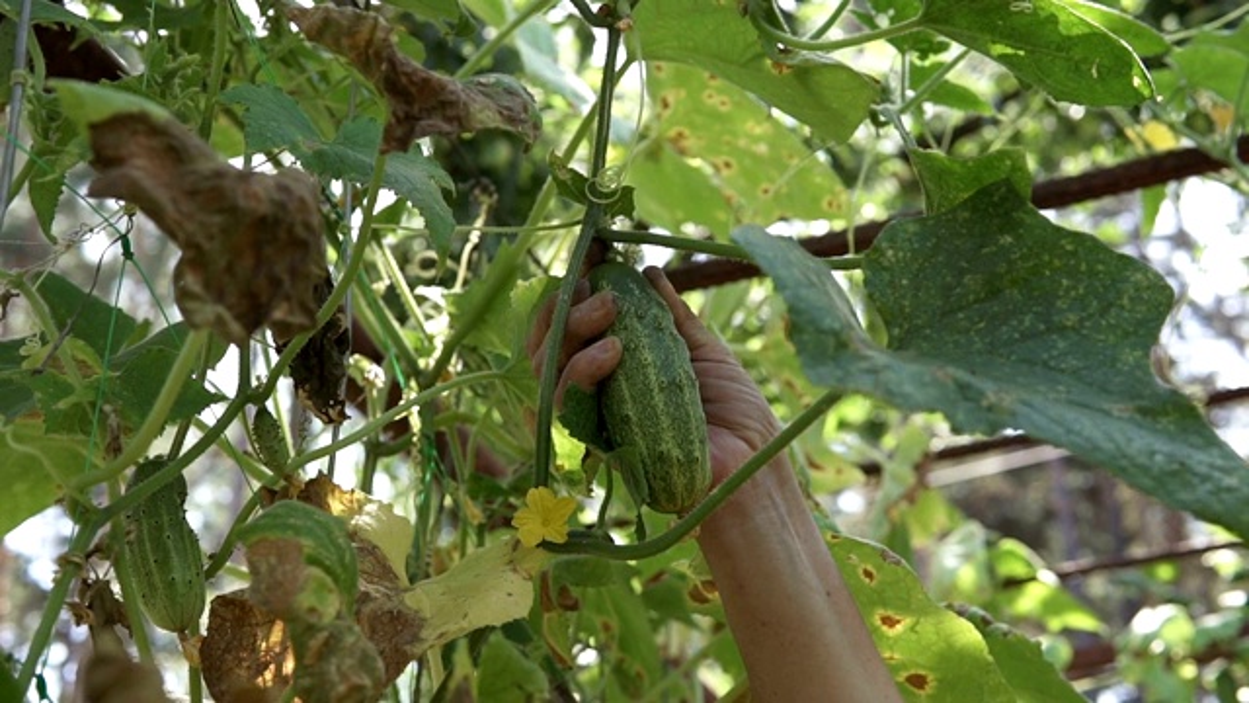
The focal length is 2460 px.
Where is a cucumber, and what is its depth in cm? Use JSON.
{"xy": [652, 395], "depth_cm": 99.8}
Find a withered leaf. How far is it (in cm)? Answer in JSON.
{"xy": [219, 225], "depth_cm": 81.2}
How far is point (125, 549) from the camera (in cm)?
99.8
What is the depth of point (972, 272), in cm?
94.9
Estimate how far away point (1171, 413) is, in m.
0.88
